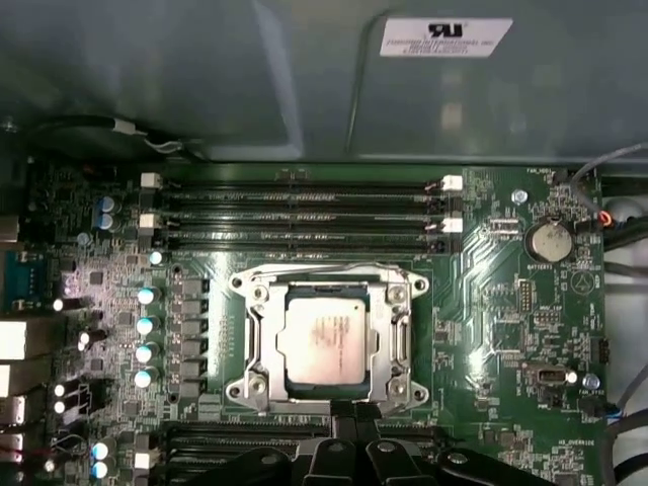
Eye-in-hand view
Point 214,160: less than 120 millimetres from camera? Write 1 for yes and 0 for no. -> 0
Camera-to-cpu cover at 390,339 range? (Unit: millimeters) -> About 198 millimetres.
Determine whether the coin battery at 549,242 is positioned at a distance of less than 130 millimetres from the camera. Write 1 for yes and 0 for no. -> 0
From the camera's point of view, is point 64,153 or point 530,102 farther away? -> Looks like point 64,153.
